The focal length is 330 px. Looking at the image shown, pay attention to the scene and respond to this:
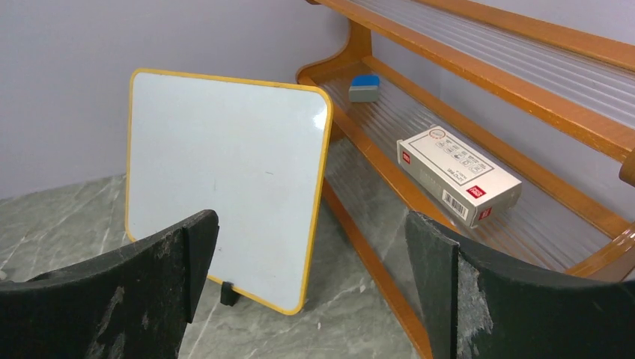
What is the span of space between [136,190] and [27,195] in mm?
427

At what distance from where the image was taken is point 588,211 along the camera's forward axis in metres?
0.285

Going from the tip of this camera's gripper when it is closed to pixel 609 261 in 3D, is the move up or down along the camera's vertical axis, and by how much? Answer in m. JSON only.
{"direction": "down", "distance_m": 0.043}

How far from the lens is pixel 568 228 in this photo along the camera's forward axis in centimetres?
28.4

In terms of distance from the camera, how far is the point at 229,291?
0.439 meters

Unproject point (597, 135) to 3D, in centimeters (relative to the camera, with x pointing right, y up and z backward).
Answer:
(14.7, 2.3, -17.3)

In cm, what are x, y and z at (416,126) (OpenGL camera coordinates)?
(12.3, 6.9, -42.6)

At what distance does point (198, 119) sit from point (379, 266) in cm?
31.4

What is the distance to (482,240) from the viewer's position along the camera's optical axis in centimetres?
29.1

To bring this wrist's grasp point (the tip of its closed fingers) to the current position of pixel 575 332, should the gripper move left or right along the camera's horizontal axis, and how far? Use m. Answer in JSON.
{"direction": "right", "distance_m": 0.047}

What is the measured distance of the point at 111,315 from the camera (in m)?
0.076

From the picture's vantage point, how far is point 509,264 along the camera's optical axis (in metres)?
0.081

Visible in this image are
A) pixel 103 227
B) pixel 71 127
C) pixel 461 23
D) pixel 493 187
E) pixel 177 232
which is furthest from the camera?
pixel 71 127

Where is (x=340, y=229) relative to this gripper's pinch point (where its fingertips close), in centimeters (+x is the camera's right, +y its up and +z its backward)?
(3.3, -6.3, -37.0)

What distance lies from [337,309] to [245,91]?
302mm

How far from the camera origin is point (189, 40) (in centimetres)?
56.6

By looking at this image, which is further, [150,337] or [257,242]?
[257,242]

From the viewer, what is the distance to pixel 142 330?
0.292 feet

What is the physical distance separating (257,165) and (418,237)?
0.989 feet

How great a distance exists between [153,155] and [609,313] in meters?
0.534

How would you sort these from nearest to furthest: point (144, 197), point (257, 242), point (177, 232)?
point (177, 232), point (257, 242), point (144, 197)

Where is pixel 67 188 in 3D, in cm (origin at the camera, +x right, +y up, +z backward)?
(-57.5, -2.2, -72.3)

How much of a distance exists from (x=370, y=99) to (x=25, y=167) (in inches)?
29.96

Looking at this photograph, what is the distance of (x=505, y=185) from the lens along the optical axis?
0.922ft

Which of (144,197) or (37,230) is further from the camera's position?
(37,230)

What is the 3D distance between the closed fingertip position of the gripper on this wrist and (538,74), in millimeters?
222

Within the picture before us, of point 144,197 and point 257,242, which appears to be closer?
point 257,242
